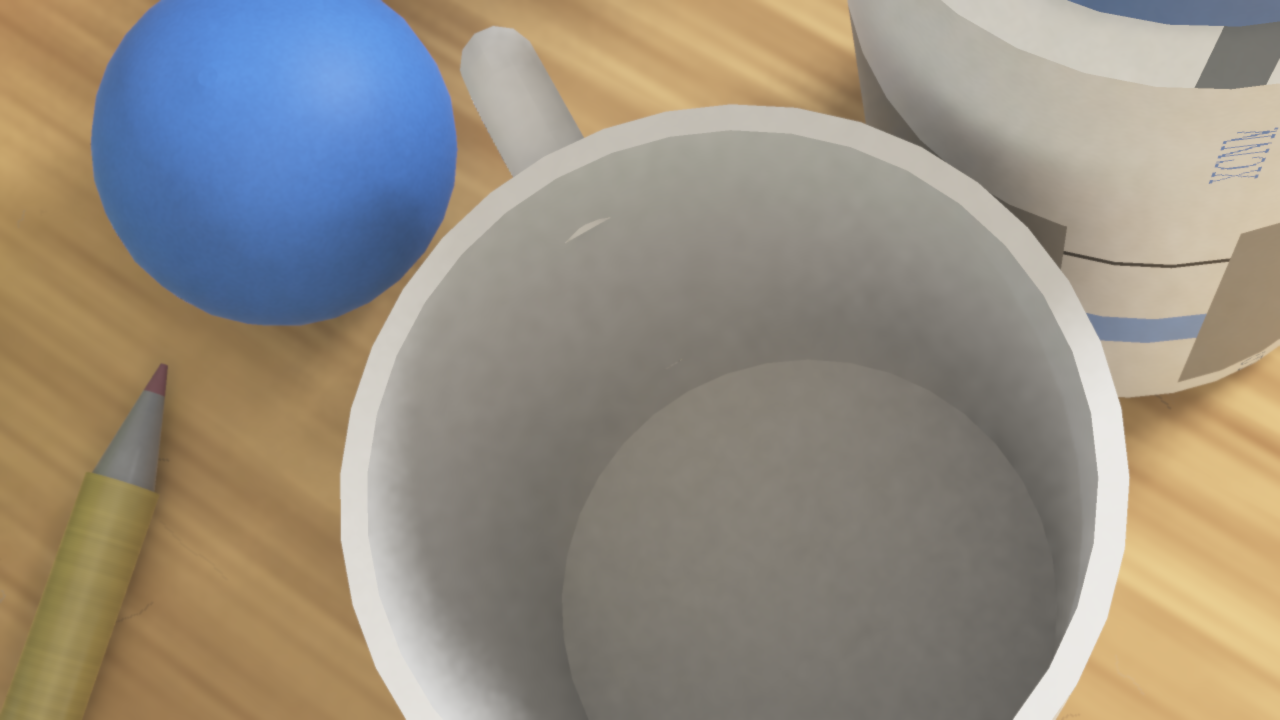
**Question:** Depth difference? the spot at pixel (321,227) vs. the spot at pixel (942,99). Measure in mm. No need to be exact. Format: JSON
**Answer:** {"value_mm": 73}

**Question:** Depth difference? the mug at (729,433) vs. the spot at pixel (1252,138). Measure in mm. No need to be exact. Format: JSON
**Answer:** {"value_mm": 115}

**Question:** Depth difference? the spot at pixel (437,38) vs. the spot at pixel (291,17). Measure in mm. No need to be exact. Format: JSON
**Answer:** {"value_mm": 54}

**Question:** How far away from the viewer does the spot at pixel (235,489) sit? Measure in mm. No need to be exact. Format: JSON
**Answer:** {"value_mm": 317}

